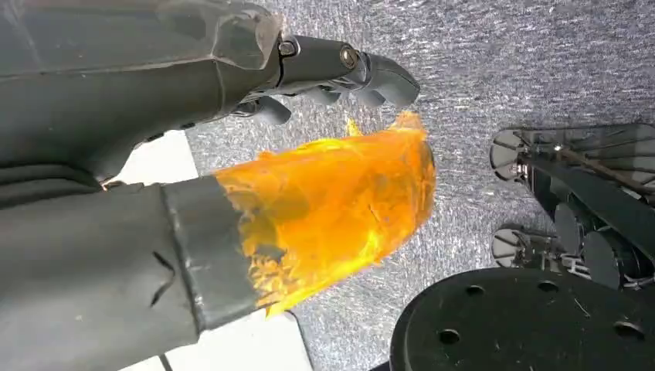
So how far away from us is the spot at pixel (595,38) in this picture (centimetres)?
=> About 41.2 centimetres
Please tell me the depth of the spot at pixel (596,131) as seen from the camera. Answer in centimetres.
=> About 44.8 centimetres
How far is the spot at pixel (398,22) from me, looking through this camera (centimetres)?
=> About 53.7 centimetres
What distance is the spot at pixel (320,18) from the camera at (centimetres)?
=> About 61.0 centimetres
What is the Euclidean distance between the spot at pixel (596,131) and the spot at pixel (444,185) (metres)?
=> About 0.235 metres
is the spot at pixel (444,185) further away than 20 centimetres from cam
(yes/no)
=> Yes
